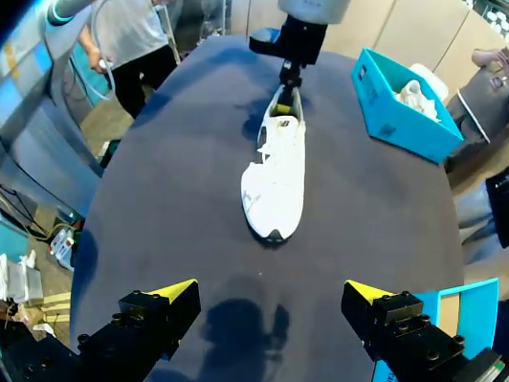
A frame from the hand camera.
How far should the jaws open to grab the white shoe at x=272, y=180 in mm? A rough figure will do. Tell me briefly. A gripper closing on the white shoe at x=272, y=180 needs an opening of about 90 millimeters.
